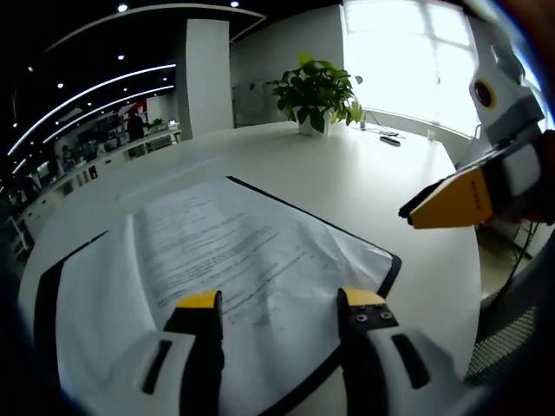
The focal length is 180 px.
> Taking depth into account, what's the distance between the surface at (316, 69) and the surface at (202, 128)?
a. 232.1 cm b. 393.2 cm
a.
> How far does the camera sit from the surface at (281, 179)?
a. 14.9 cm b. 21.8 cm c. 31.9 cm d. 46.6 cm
c.
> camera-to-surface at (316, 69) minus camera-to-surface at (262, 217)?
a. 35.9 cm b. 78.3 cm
a.
